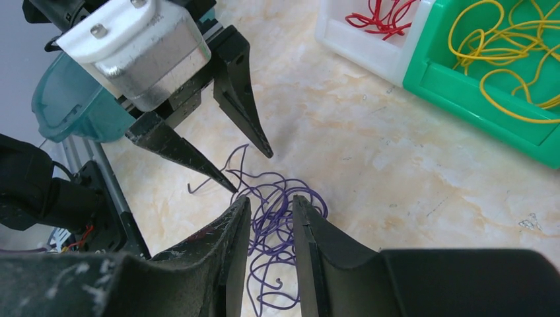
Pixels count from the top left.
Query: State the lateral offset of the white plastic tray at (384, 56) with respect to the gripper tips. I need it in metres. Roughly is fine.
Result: 0.10m right.
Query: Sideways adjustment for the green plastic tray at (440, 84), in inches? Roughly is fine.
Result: 5in right.
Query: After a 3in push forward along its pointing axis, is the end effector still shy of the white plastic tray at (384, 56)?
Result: Yes.
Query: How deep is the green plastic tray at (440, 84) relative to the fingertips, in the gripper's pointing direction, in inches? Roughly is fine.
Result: Approximately 4in.
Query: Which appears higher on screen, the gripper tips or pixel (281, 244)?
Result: The gripper tips.
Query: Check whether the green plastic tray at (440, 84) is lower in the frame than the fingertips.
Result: No.
